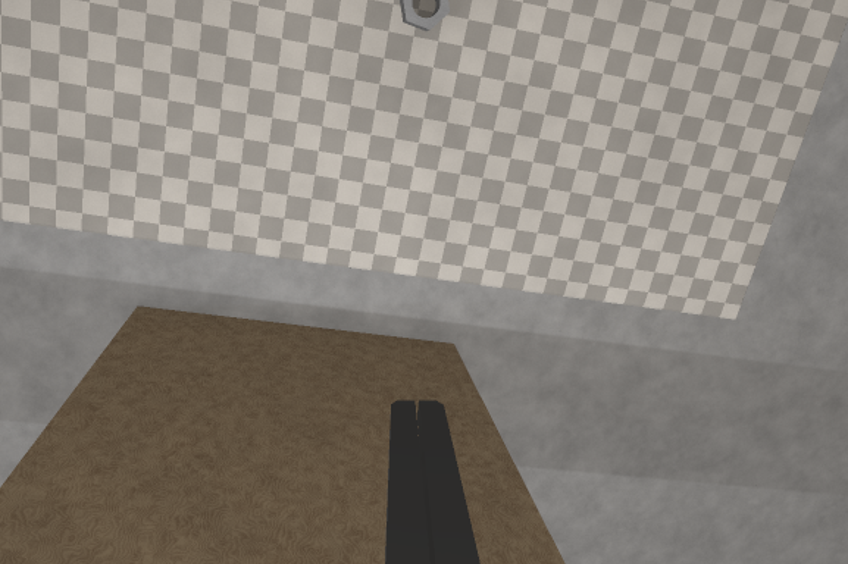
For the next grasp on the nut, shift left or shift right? Right
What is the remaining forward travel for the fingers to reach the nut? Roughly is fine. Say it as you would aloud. Twenty-eight centimetres
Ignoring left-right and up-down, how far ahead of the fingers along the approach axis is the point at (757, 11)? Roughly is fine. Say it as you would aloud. Thirty-one centimetres
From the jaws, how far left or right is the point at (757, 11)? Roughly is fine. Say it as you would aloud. Twenty-three centimetres right
